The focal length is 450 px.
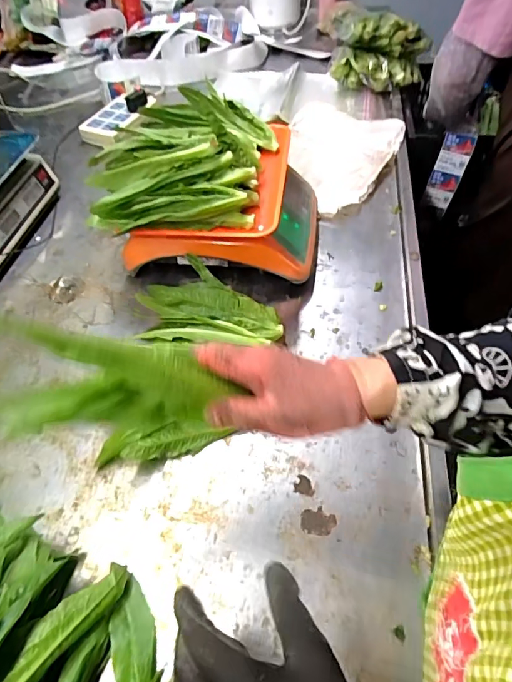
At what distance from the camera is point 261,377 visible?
0.330 metres

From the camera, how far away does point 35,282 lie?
711mm

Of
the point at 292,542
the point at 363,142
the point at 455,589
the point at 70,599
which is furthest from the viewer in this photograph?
the point at 363,142

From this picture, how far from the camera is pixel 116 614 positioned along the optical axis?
1.394 ft

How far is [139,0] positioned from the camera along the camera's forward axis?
121.4cm

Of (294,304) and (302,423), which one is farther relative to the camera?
(294,304)

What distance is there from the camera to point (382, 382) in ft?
1.102

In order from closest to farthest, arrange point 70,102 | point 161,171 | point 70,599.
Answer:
1. point 70,599
2. point 161,171
3. point 70,102

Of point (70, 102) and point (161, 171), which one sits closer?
point (161, 171)

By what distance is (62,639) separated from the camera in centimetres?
37.3

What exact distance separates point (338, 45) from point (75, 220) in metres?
0.776

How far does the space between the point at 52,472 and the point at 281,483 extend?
26.7 cm

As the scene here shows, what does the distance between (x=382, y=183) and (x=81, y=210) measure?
0.567m

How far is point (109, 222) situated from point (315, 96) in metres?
0.831

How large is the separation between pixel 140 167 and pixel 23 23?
103.3cm

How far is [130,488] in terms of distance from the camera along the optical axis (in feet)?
1.665

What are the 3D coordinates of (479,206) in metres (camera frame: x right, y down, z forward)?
(0.396, -0.238, 0.790)

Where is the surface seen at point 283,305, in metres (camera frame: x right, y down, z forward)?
(0.043, -0.055, 0.685)

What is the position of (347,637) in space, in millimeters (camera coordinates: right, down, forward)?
(84, 271, 408)

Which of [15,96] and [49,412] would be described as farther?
[15,96]

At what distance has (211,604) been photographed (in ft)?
1.414

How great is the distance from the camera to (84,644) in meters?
0.395

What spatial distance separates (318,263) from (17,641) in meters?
0.590
